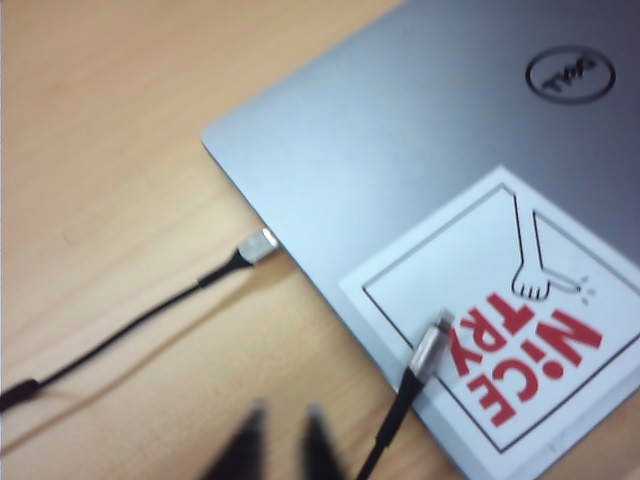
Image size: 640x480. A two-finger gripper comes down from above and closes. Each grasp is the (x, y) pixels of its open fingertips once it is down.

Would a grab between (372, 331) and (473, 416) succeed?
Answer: Yes

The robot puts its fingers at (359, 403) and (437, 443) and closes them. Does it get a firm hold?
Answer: No

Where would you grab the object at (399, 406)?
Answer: [[381, 353], [459, 401]]

